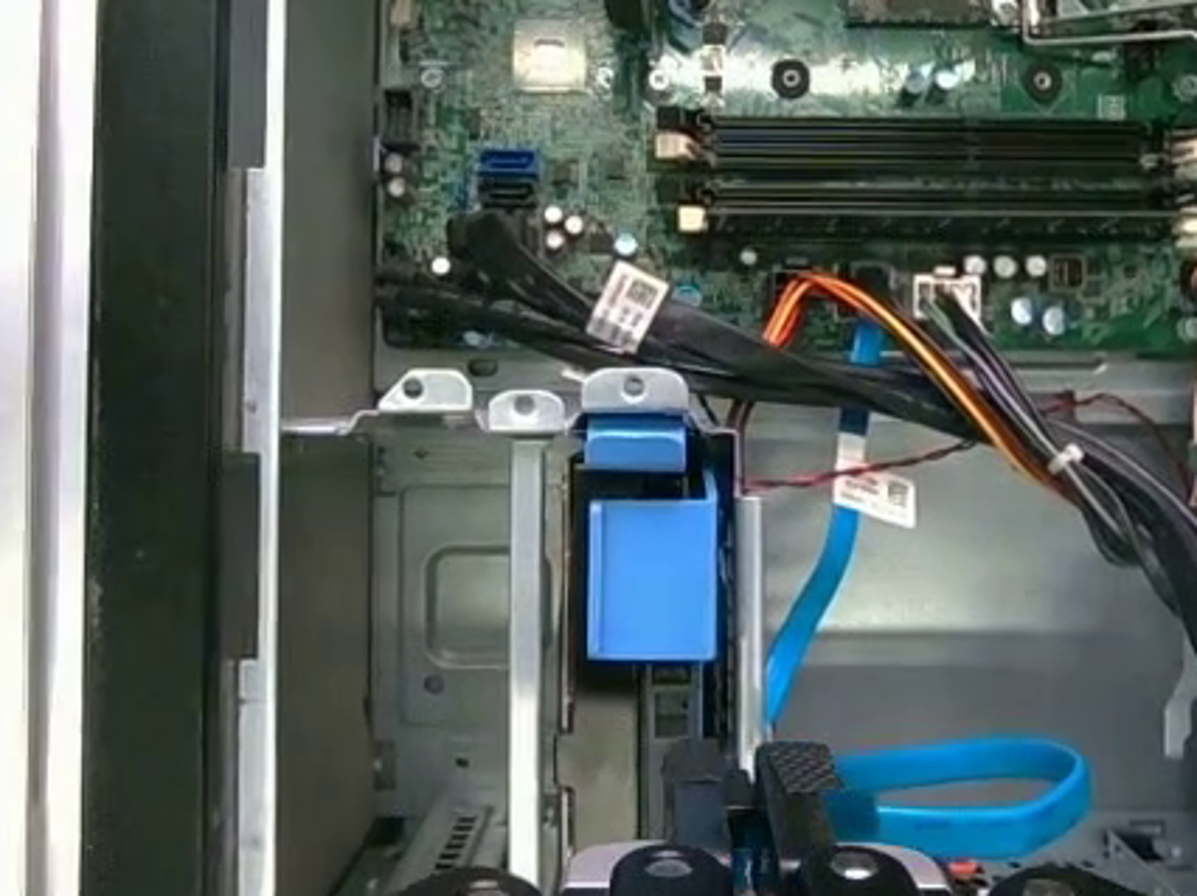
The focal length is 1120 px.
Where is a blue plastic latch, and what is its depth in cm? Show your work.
Pixel: (656, 549)
Endpoints: (653, 501), (653, 661)
Size in pixels = 661 - 501 = 160 px
Physical size ≈ 2.6 cm
Distance = focal length · physical size / size in pixels = 1120 · 2.6 / 160 = 18.2 cm
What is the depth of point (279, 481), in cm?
17.5
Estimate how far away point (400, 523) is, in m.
0.336
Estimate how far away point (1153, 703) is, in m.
0.340
